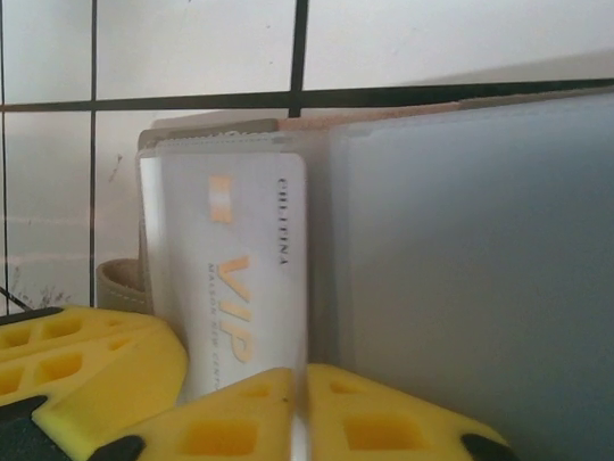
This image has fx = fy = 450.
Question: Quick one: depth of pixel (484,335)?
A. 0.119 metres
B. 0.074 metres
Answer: B.

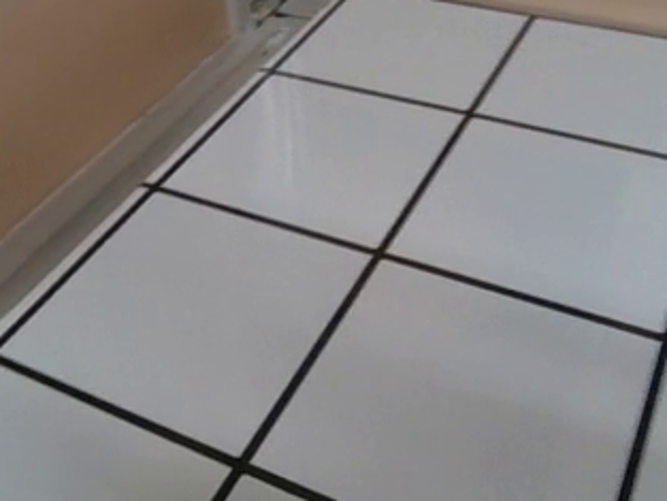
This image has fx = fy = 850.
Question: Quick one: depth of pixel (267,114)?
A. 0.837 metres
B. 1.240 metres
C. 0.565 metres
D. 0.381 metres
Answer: D.

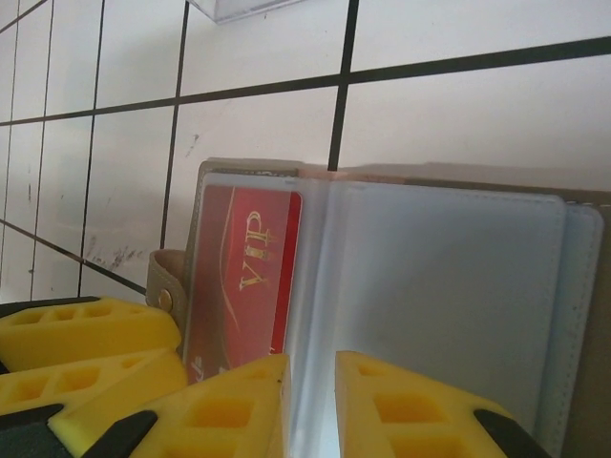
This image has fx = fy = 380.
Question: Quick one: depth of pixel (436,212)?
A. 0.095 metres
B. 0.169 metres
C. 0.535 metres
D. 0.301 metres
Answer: A.

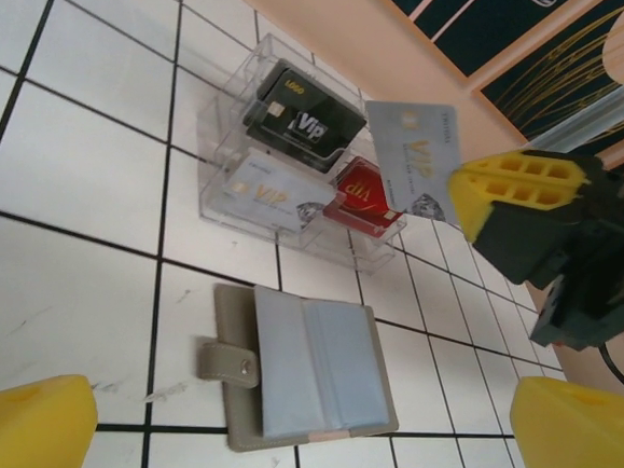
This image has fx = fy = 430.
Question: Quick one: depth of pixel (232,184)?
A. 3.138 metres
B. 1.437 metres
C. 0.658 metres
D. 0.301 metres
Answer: D.

